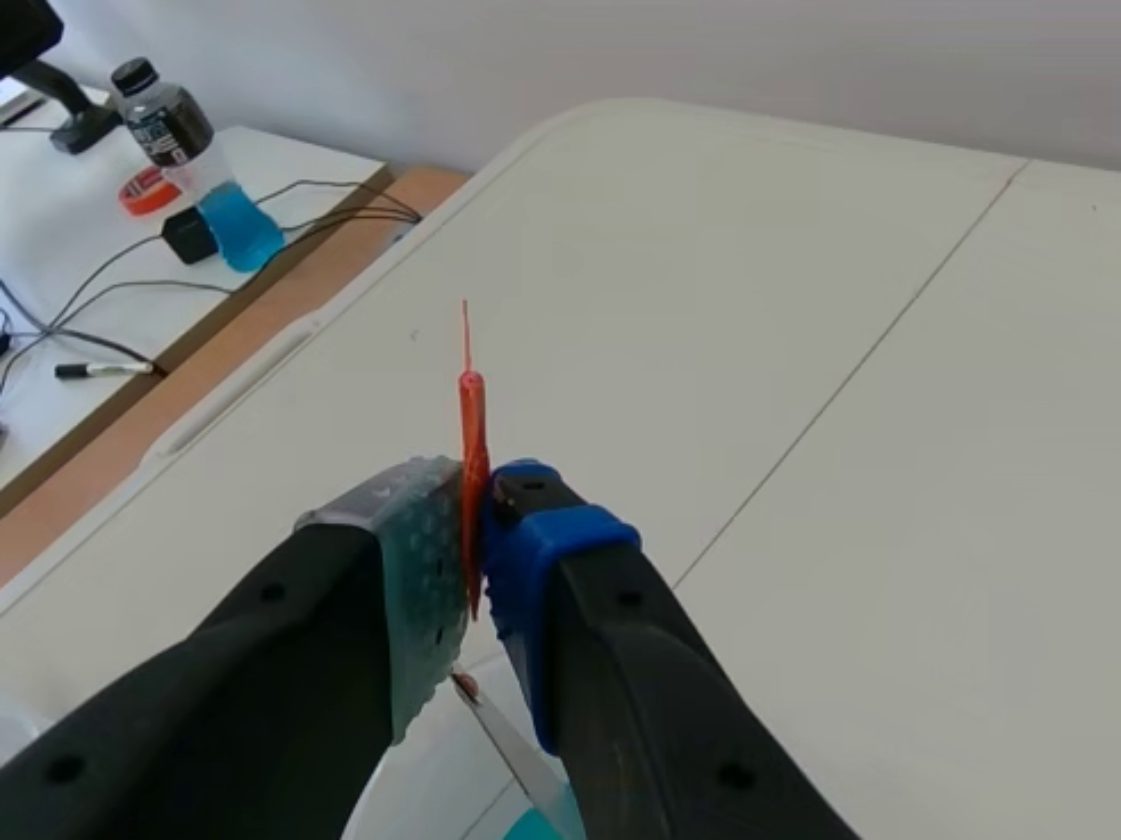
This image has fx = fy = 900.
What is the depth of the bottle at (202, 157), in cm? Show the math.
Actual span ≈ 6.0 cm
Edges: (171, 179), (220, 146)
Span in pixels = √((220 − 171)² + (179 − 146)²) = 59 px
Depth = focal length × actual span ÷ span in pixels = 900 × 6.0 ÷ 59 = 91.5 cm
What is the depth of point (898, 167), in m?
0.39
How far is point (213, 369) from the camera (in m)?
0.88
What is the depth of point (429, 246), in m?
0.47
